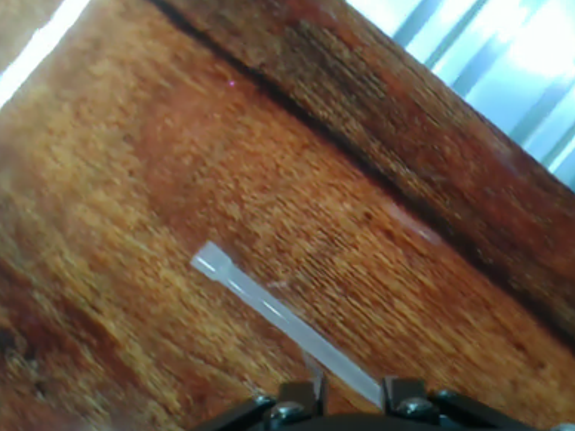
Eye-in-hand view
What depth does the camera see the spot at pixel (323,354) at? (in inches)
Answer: 13.9 inches.
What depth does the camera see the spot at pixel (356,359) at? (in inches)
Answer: 13.8 inches.
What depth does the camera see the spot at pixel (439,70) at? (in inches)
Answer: 13.4 inches.
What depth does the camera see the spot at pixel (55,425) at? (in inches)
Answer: 14.6 inches.
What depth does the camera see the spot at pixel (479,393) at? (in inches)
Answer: 13.5 inches.
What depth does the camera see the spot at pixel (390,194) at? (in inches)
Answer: 13.6 inches.
